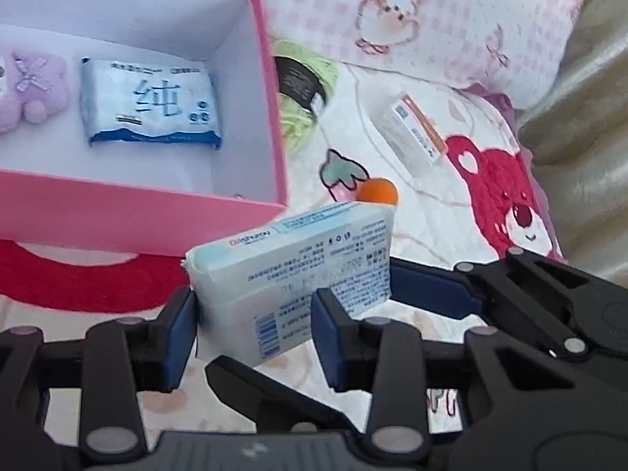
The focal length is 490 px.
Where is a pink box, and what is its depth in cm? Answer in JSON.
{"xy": [53, 201], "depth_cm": 26.5}
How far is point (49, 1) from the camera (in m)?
0.371
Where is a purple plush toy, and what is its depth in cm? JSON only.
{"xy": [4, 94], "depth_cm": 32.3}
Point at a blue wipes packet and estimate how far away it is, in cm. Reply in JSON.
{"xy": [150, 102], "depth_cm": 40.4}
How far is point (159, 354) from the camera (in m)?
0.102
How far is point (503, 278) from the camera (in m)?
0.168
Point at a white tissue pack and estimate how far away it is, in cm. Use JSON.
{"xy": [293, 276], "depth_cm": 15.8}
